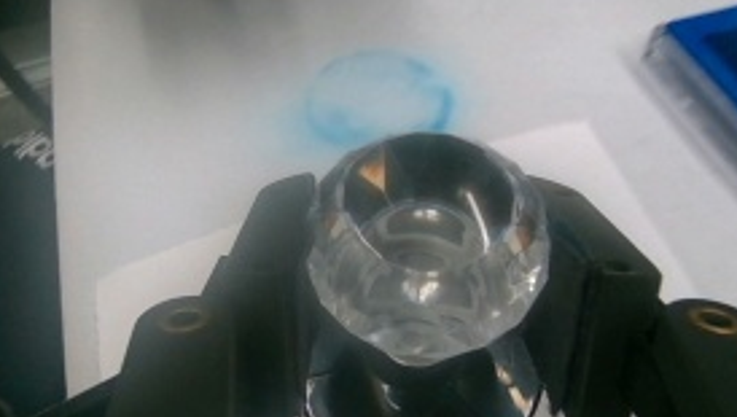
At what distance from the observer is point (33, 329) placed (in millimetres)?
212

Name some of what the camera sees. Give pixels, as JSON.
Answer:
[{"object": "stamp", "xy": [423, 248]}]

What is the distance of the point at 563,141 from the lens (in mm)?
183

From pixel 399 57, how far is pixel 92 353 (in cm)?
13.5

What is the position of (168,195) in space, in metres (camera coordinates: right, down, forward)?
(-0.061, -0.004, 0.178)

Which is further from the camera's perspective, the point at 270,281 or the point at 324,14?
the point at 324,14

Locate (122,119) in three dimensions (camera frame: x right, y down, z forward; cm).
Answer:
(-8.3, -3.0, 19.6)

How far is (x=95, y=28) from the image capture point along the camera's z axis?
22.4 cm

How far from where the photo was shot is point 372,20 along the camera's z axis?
0.219 meters

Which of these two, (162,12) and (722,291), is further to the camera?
(162,12)

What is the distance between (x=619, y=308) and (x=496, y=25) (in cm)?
16.1

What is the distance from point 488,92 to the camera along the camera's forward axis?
7.68 inches

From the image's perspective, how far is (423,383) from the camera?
9.3 centimetres

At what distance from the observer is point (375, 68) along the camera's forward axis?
0.204 m

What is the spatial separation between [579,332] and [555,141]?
114 mm

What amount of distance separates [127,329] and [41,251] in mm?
100

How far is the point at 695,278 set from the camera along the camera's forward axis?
155 mm

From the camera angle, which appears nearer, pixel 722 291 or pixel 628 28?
pixel 722 291
